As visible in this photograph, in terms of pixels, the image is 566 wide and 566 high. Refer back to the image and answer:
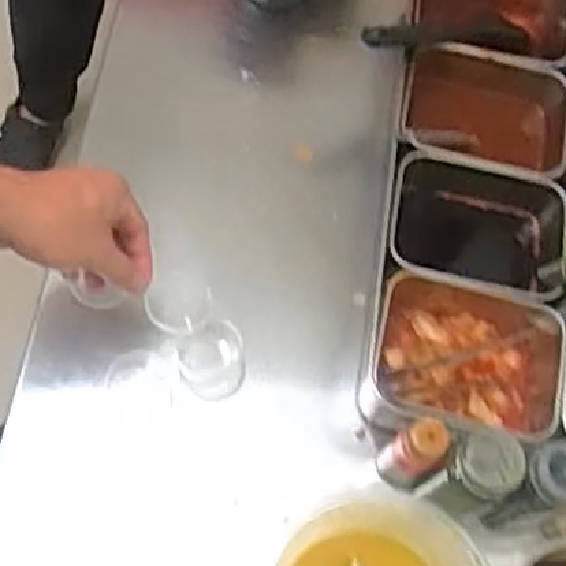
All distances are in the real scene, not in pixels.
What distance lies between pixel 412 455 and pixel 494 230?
0.229 m

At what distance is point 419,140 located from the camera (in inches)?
27.81

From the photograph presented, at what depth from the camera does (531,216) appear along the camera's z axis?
0.732 m

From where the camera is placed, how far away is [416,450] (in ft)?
1.948

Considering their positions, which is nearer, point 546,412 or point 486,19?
point 546,412

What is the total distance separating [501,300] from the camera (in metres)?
0.678

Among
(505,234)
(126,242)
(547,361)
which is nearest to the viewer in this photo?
(126,242)

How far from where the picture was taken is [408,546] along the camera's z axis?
60.5 cm

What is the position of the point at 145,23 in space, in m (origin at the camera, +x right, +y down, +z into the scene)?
(-0.182, -0.339, 1.205)

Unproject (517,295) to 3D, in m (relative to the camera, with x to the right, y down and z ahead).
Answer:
(0.168, 0.010, 0.675)

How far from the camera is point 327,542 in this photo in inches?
23.91

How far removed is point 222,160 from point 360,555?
0.677m

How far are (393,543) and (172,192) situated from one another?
733 mm

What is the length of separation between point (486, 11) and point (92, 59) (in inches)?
27.49

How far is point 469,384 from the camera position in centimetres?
67.7

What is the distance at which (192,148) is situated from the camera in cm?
121.0

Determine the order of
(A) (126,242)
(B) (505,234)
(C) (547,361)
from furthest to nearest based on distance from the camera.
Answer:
(B) (505,234) > (C) (547,361) > (A) (126,242)

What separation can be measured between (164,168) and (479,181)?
0.621 m

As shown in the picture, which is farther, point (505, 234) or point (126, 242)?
point (505, 234)

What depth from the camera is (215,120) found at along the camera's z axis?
46.41 inches

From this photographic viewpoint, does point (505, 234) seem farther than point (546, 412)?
Yes

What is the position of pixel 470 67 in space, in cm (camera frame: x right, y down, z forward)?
(14.7, -17.0, 74.9)

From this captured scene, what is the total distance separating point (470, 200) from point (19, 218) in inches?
14.28
